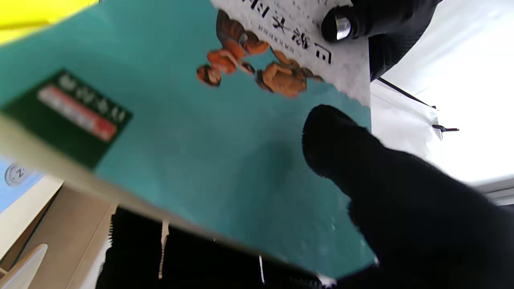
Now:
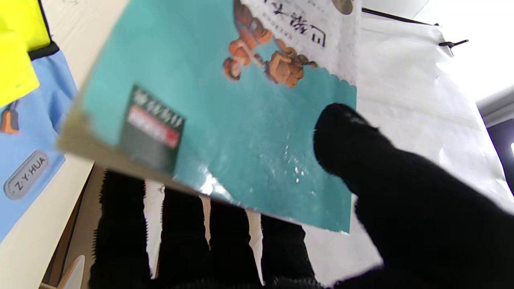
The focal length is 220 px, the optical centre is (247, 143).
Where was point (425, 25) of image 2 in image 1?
[424, 105]
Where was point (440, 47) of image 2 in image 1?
[433, 129]
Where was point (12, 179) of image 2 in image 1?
[16, 166]
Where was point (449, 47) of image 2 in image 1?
[441, 131]
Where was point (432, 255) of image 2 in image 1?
on the gripper
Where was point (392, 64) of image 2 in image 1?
[389, 132]
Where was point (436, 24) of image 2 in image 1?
[433, 106]
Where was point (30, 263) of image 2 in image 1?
out of view
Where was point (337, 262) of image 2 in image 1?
out of view
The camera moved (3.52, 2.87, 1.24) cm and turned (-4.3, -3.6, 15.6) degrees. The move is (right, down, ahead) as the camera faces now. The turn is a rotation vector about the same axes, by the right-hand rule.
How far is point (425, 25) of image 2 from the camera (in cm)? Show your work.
In image 1: (424, 105)
Lens distortion: small
With the camera's turn undone = (424, 105) rotated by (4.3, 3.6, -15.6) degrees = (432, 33)
Disparity in y = 33 - 25 = 8 px, too small to triangulate
Estimated depth ≈ 86.7 cm
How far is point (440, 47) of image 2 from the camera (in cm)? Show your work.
In image 1: (433, 129)
Lens distortion: small
With the camera's turn undone = (433, 129) rotated by (4.3, 3.6, -15.6) degrees = (447, 56)
Disparity in y = 56 - 47 = 9 px, too small to triangulate
Estimated depth ≈ 81.6 cm
